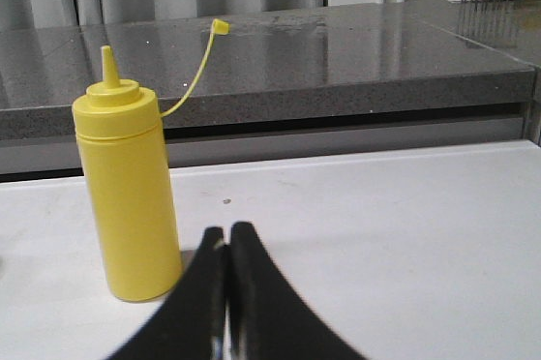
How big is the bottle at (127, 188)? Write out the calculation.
Actual size ≈ 20.1 cm
Endpoints: (106, 46), (145, 299)
Size in the image = √((145 − 106)² + (299 − 46)²) = 256 px
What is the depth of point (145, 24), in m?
1.098
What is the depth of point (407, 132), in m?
0.595
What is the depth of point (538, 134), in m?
0.578
